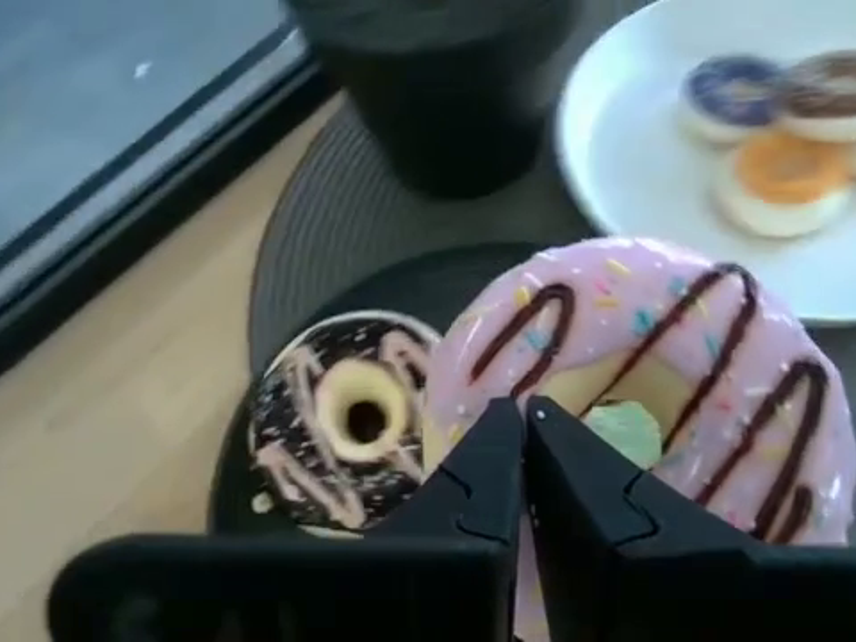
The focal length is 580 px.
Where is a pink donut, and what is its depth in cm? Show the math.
Pixel: (621, 320)
Endpoints: (463, 314), (853, 434)
Size in pixels = √((853 − 463)² + (434 − 314)²) = 408 px
Real size ≈ 7.5 cm
Depth = focal length × real size / size in pixels = 580 × 7.5 / 408 = 10.7 cm
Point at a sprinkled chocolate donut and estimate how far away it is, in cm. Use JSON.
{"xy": [336, 402], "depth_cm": 20.6}
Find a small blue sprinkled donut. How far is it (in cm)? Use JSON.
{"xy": [732, 82], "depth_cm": 26.8}
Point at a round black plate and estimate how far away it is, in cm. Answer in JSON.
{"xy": [423, 288], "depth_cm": 23.7}
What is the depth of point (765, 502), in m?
0.100
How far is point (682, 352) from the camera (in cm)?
10.7
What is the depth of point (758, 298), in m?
0.108
